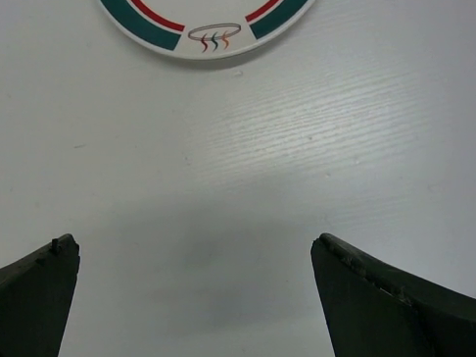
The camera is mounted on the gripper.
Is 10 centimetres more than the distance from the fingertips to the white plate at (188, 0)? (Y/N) N
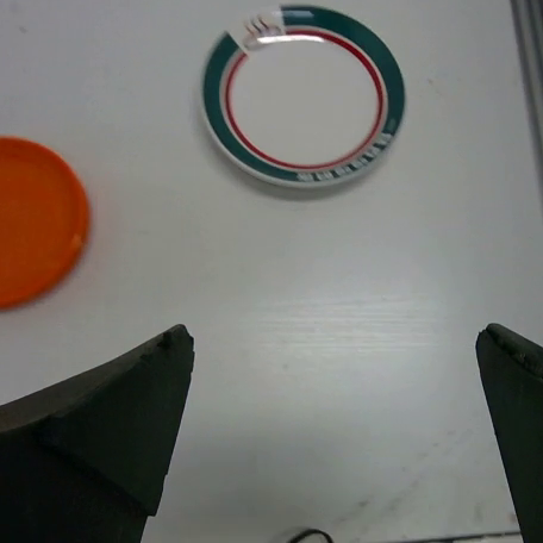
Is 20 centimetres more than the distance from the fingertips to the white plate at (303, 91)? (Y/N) N
